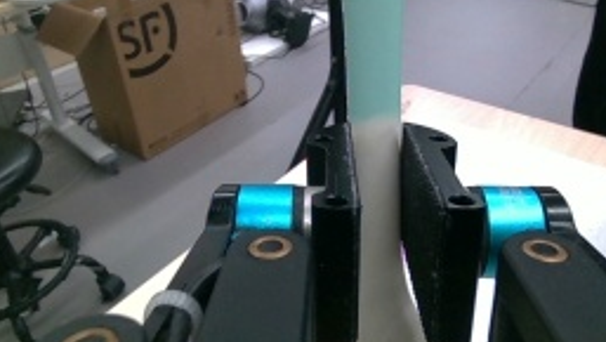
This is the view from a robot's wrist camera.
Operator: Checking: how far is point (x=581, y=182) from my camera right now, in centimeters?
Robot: About 59 cm
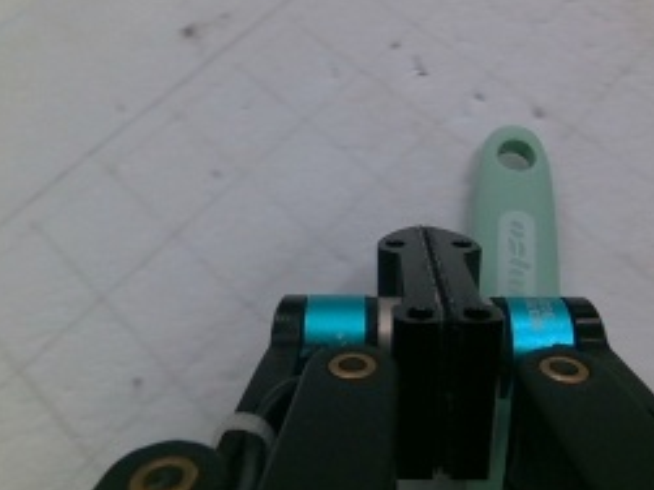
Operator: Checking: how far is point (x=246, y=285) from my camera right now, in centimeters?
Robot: About 12 cm
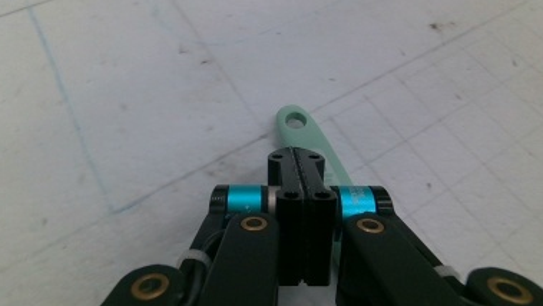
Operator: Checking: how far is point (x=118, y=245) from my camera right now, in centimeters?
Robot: About 10 cm
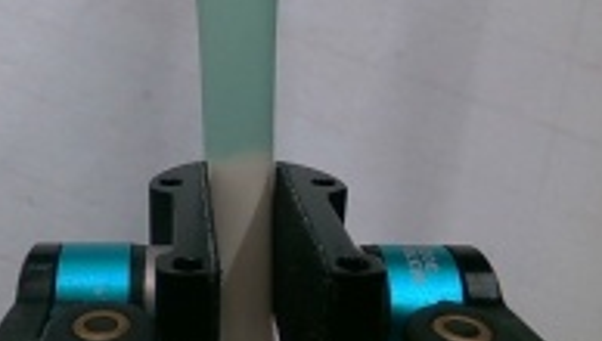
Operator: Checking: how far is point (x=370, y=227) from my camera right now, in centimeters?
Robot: About 16 cm
